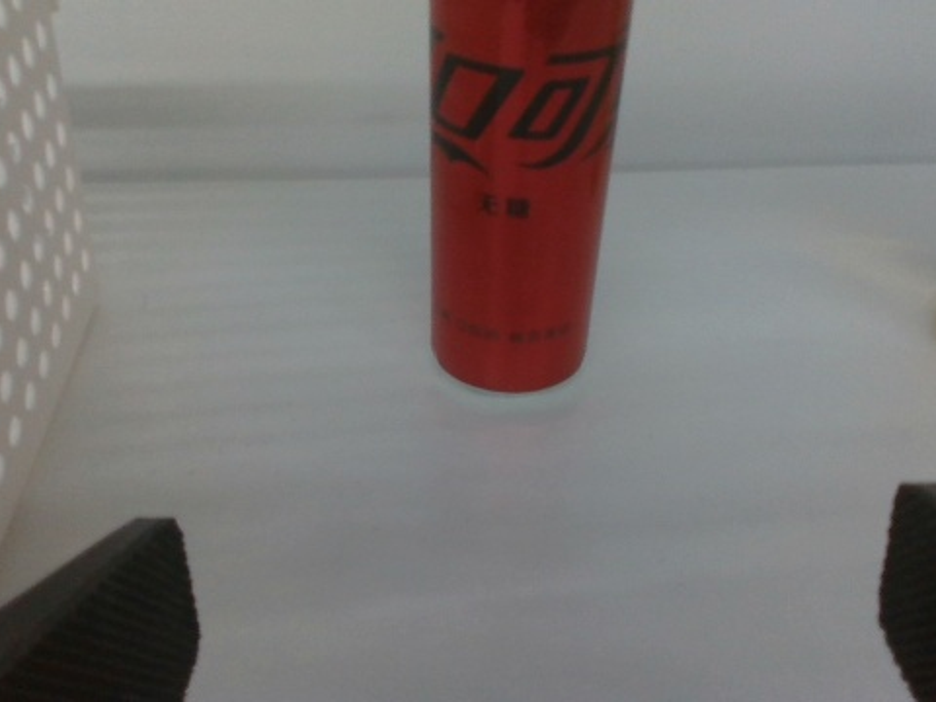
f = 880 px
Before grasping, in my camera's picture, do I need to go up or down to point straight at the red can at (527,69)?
up

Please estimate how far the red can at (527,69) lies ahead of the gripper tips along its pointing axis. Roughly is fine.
0.14 m

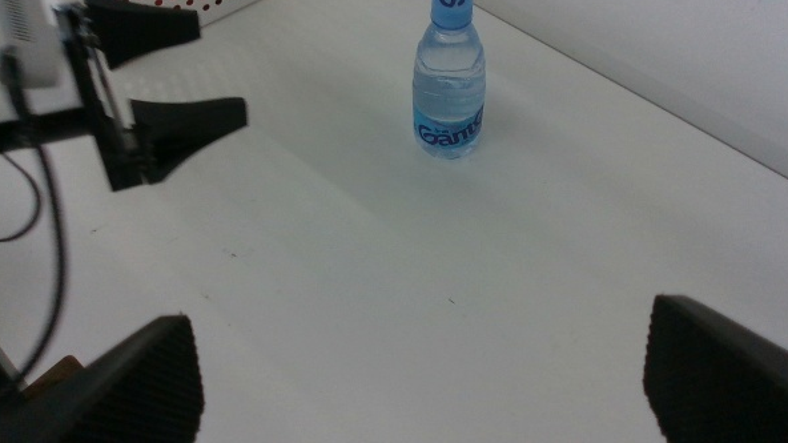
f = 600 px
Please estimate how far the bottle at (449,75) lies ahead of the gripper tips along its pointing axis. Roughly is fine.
0.41 m

